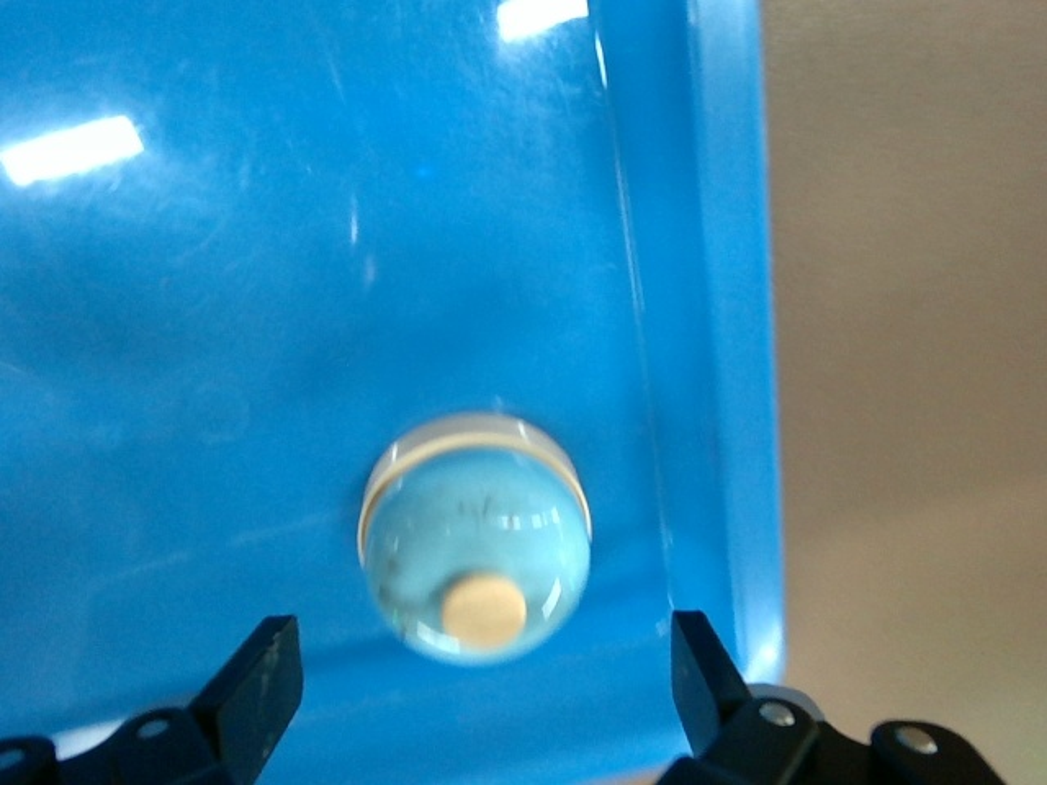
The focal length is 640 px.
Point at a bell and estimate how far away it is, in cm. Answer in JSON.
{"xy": [476, 532], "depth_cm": 14.5}
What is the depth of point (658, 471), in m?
0.184
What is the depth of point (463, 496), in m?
0.148
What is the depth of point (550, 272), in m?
0.161
